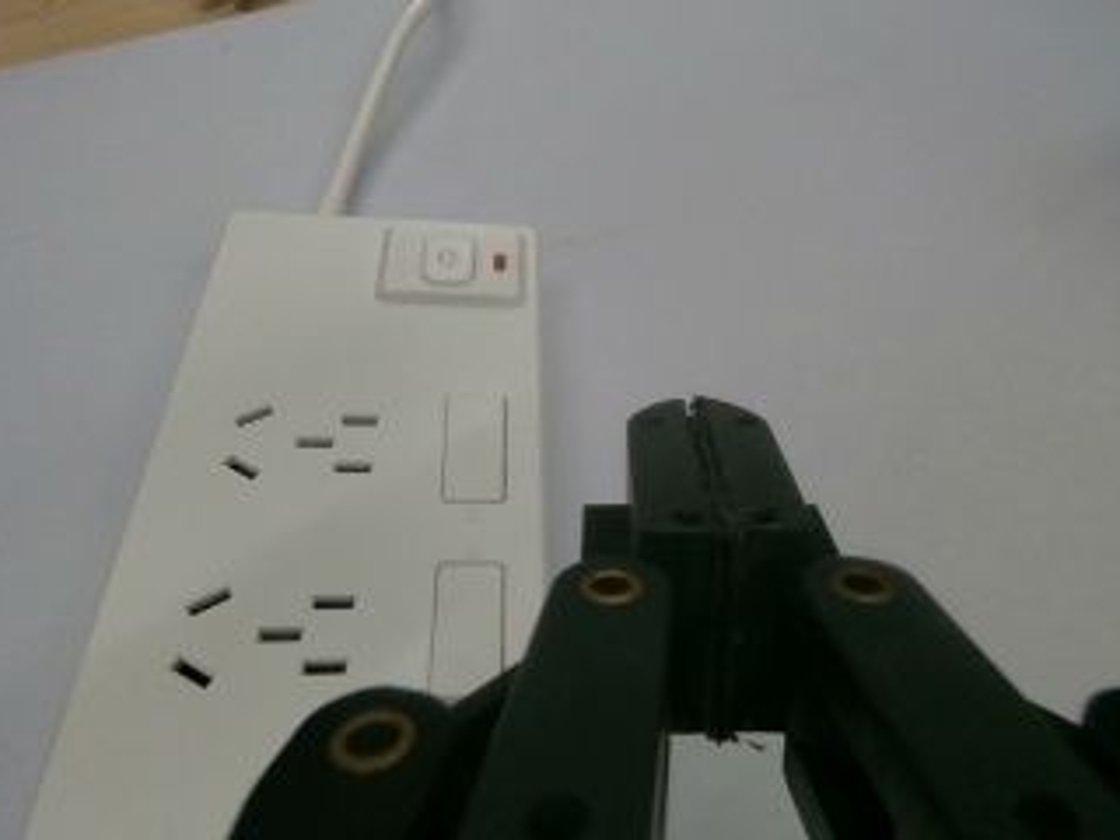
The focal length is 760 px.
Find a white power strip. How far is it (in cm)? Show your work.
Pixel: (344, 526)
Edge pixels: (168, 402), (539, 526)
Size in the image = sqrt((539 - 168)**2 + (526 - 402)**2) = 391 px
Real size ~ 8.8 cm
Distance = focal length * real size / size in the image = 760 * 8.8 / 391 = 17.1 cm
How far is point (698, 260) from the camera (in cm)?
25.6
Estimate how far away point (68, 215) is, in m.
0.230
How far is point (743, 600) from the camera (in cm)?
7.8
